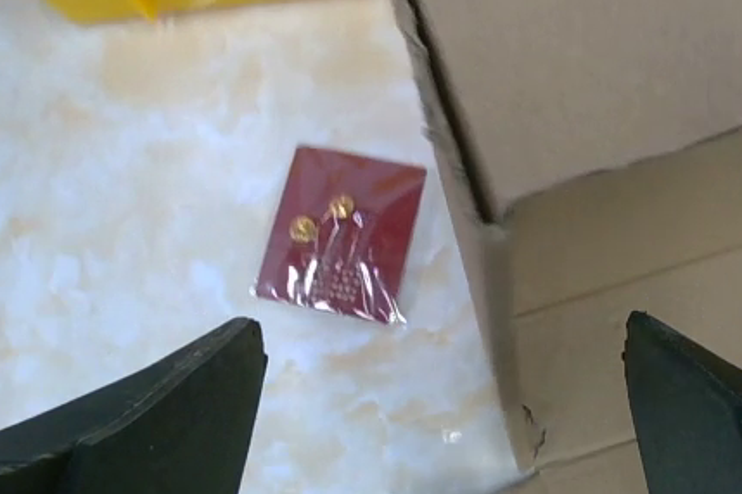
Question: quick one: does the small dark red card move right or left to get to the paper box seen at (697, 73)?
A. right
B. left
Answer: A

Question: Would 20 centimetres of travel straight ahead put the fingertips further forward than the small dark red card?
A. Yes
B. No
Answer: A

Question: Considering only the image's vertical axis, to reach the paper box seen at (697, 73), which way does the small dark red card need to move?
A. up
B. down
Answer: A

